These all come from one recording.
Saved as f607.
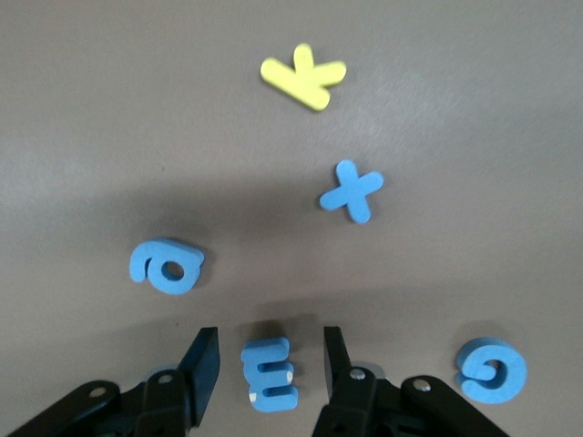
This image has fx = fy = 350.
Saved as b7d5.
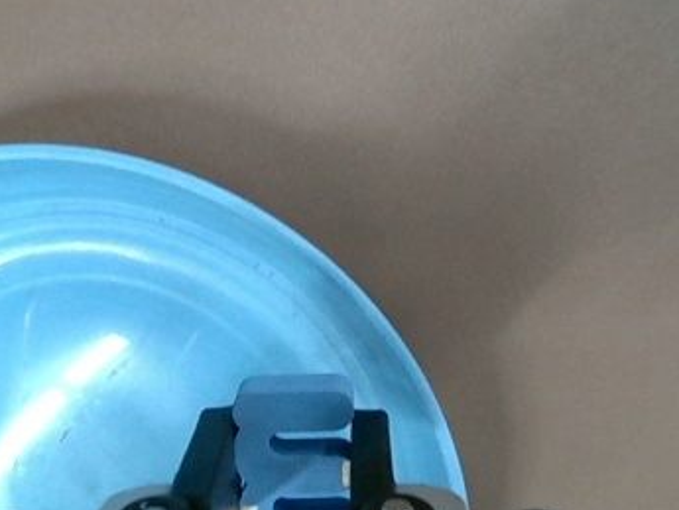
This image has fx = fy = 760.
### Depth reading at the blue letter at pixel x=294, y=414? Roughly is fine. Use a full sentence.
The estimated depth of the blue letter at pixel x=294, y=414 from the camera is 153 millimetres.

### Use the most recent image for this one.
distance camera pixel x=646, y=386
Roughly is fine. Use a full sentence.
The photo places pixel x=646, y=386 at a depth of 201 millimetres.

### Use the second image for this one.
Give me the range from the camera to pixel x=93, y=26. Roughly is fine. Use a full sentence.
From the look of it, pixel x=93, y=26 is 187 millimetres from the camera.

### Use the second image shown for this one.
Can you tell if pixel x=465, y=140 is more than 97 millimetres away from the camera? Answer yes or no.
yes

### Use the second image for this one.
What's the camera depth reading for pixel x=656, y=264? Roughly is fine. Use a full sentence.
The depth of pixel x=656, y=264 is 192 millimetres.

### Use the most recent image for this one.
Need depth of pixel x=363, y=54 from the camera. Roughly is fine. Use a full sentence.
The distance from the camera to pixel x=363, y=54 comes out to 184 millimetres.

